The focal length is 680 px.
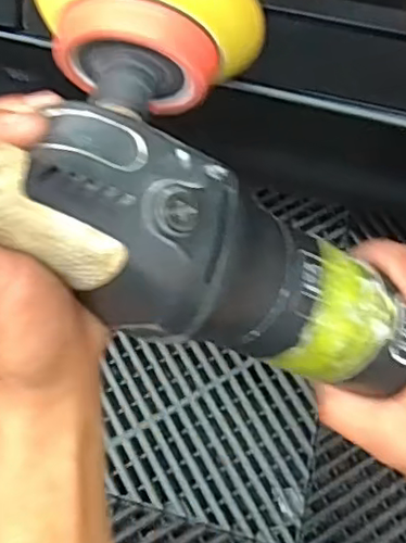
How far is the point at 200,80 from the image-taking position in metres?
0.281

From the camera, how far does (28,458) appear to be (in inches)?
10.64

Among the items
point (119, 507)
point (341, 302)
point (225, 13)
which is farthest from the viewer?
point (119, 507)

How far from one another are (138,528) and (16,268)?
0.390 meters

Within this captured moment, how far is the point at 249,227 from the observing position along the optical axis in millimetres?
279

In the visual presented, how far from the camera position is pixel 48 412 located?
26.5 cm

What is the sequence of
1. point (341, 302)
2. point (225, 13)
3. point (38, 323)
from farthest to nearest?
point (341, 302) → point (225, 13) → point (38, 323)

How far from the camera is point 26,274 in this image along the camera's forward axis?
9.24 inches

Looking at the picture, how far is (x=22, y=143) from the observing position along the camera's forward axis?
0.774 ft

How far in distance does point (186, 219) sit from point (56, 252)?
0.049 m

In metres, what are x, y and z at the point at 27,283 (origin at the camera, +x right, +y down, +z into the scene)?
(-0.061, 0.004, 0.235)

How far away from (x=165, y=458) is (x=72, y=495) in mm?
312

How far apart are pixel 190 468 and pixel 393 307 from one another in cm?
31.2

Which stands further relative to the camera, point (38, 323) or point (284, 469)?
point (284, 469)

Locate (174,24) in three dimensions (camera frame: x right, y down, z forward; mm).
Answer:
(-11, -99, 260)

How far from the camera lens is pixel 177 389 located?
1.986 ft

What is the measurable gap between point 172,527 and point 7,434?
0.336 meters

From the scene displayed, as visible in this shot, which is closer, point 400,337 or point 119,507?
point 400,337

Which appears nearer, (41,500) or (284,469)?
(41,500)

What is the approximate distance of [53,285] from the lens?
24.9 centimetres

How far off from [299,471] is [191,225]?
1.282ft

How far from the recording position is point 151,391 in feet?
1.975

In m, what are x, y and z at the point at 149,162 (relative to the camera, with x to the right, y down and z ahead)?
(-0.020, -0.042, 0.252)
